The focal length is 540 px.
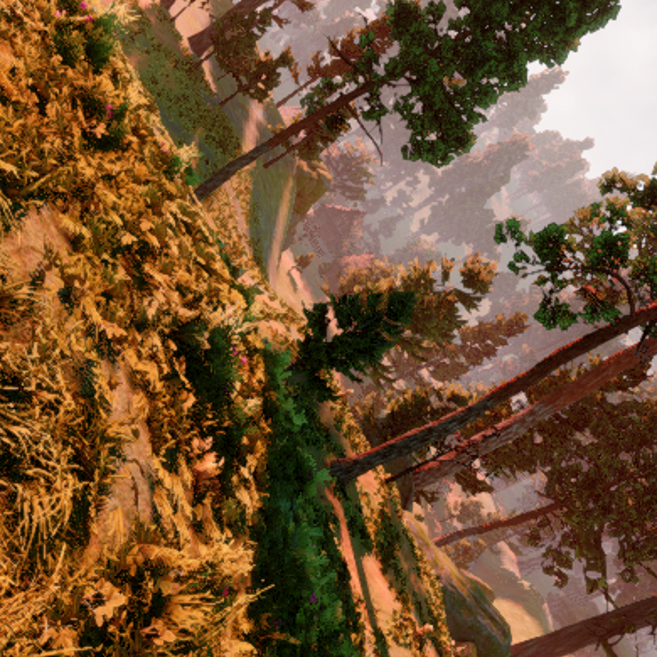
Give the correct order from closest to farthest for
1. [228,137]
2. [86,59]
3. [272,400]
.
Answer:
1. [86,59]
2. [272,400]
3. [228,137]

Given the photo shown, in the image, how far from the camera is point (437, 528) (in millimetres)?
76339

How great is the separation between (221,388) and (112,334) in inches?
65.2

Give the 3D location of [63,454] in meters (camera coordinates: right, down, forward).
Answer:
(-1.06, 0.49, 2.11)

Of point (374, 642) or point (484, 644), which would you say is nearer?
point (374, 642)

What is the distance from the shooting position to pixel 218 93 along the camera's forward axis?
3748 cm

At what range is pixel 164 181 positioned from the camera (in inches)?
188

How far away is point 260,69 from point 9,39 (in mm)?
36035

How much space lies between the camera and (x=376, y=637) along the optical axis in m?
16.3

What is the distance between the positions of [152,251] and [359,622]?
14.3 m

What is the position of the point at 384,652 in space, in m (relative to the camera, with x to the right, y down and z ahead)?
(1.38, 8.67, 16.21)

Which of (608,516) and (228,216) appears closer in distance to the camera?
(228,216)

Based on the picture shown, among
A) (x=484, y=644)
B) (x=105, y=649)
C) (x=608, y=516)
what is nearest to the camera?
(x=105, y=649)

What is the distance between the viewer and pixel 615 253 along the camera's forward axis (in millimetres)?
16287

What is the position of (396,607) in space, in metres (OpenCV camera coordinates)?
(1.99, 8.65, 18.70)

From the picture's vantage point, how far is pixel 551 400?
38780 millimetres

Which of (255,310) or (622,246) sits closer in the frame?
(255,310)

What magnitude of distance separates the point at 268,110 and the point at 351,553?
4168cm

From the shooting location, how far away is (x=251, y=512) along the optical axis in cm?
470

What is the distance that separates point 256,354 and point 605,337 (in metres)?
14.5

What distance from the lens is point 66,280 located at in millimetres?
2418

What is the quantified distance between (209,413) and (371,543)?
54.6 ft

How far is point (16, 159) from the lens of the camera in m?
2.16
